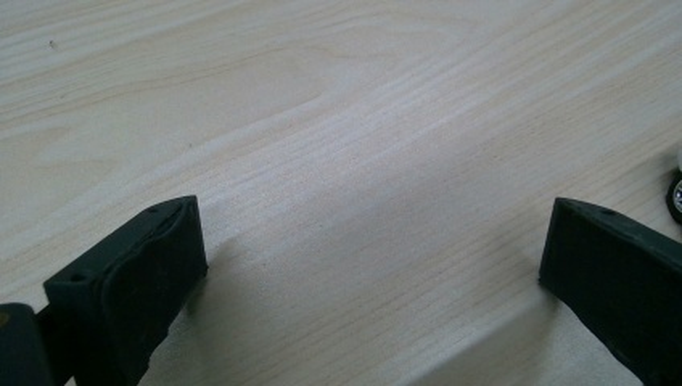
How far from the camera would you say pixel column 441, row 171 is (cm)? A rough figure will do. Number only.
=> 11
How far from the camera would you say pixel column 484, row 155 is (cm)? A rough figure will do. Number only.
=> 12
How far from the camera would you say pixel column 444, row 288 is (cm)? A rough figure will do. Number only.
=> 10
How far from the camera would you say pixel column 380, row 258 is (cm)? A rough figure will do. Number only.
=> 10
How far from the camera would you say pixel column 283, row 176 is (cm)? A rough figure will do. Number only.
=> 11
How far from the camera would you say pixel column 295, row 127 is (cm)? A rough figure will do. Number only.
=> 12
